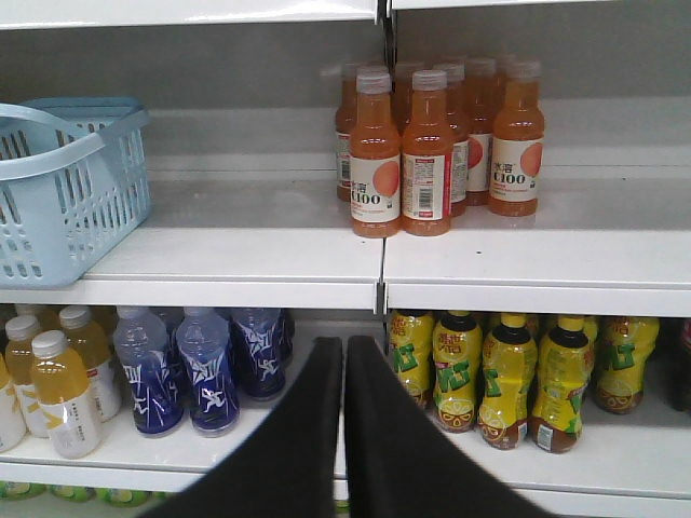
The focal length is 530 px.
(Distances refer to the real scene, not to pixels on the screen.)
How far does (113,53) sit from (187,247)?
1.292 feet

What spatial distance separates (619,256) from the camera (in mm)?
603

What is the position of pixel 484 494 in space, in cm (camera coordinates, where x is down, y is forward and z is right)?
(2.9, 6.2, 1.6)

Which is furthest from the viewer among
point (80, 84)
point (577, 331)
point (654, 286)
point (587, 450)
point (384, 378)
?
point (80, 84)

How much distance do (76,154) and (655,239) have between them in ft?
2.160

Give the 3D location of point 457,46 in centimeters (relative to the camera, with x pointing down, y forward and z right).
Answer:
(-29.3, 80.2, 17.1)

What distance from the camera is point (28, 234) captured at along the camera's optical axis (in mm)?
547

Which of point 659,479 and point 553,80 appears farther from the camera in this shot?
point 553,80

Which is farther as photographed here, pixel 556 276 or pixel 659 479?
pixel 659 479

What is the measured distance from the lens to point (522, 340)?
2.206 feet

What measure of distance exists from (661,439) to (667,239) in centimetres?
29.5

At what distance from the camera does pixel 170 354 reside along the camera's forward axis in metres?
0.766

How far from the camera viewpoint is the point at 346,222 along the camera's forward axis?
72.9cm

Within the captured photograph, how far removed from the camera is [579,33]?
765mm

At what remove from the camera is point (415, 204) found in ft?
2.170

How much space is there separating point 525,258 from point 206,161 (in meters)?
0.553

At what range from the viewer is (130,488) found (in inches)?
29.20

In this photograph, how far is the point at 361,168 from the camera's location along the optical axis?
645 millimetres

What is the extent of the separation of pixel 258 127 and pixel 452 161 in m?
0.364

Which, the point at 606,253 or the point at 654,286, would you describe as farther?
the point at 606,253

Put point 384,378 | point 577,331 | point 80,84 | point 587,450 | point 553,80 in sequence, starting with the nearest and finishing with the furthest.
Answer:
1. point 384,378
2. point 577,331
3. point 587,450
4. point 553,80
5. point 80,84

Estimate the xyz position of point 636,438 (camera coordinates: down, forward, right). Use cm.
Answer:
(26.9, 73.7, 40.3)

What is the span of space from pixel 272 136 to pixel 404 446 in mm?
840
